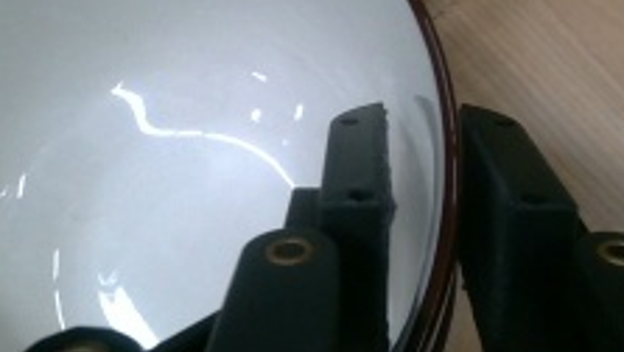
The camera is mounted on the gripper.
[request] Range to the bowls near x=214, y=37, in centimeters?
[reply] I'd estimate 17.2 centimeters.
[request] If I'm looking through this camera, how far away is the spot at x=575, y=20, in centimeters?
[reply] Estimated at 20.1 centimeters.
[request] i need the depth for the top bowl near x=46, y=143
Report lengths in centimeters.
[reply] About 18.9 centimeters.
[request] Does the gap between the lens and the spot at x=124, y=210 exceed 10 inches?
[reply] No
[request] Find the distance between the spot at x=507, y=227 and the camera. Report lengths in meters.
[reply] The spot at x=507, y=227 sits about 0.074 meters away.
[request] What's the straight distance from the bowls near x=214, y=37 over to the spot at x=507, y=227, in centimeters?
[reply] ~11.9 centimeters
